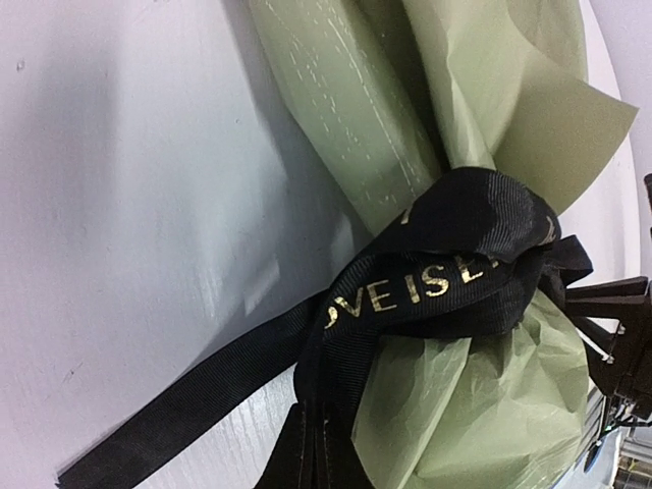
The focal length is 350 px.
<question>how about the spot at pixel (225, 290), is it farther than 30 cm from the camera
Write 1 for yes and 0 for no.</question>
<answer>0</answer>
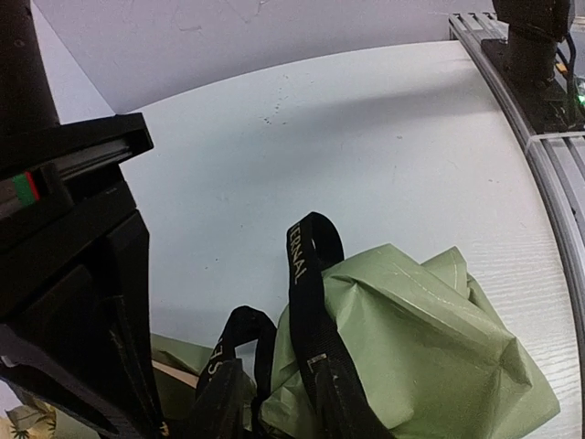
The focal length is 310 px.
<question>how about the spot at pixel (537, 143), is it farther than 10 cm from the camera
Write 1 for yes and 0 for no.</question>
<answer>1</answer>
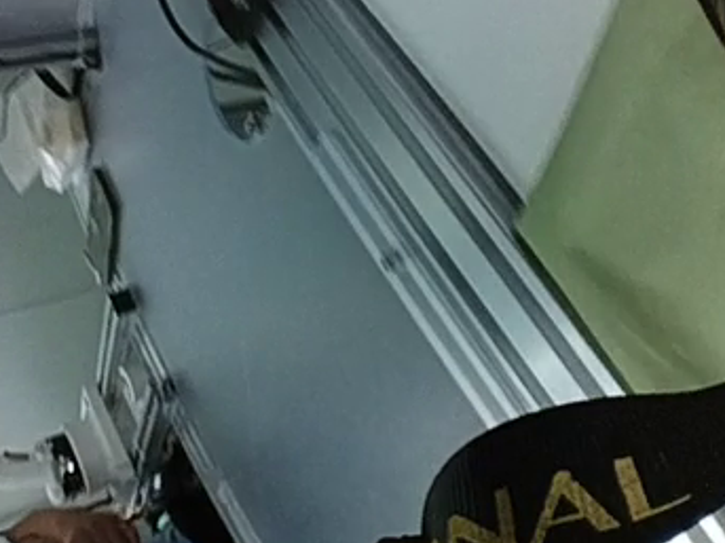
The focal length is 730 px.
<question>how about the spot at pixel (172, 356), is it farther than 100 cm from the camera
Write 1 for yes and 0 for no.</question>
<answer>0</answer>
